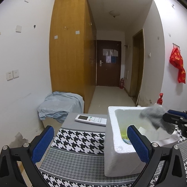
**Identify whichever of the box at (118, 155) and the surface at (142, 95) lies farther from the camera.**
The surface at (142, 95).

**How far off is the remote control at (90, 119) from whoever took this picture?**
444 millimeters.

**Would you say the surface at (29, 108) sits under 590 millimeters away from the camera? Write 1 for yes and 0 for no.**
0

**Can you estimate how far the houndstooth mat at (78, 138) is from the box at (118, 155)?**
259 millimeters.

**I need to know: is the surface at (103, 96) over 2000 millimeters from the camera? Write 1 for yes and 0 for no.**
1

